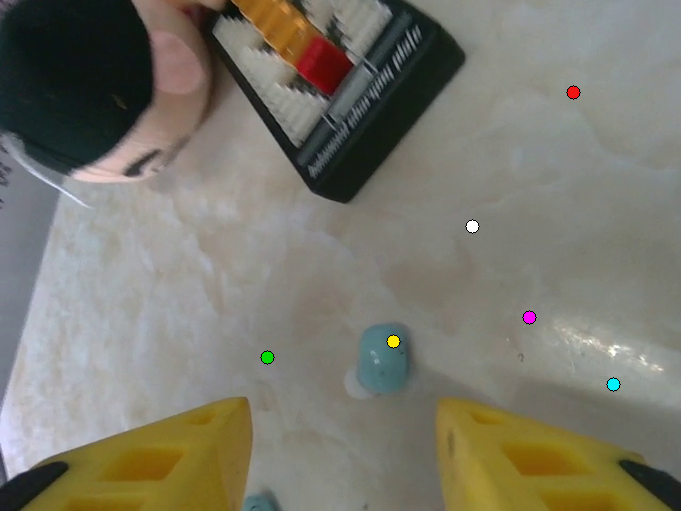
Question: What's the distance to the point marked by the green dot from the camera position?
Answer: 181 mm.

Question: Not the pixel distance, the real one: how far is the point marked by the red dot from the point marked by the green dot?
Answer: 146 mm.

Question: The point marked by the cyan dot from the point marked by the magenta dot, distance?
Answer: 25 mm.

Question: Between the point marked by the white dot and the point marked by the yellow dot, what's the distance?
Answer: 43 mm.

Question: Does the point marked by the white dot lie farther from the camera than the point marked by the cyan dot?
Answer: Yes.

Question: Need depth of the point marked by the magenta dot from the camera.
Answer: 114 mm.

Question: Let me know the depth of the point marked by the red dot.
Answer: 114 mm.

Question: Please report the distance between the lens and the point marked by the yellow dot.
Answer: 129 mm.

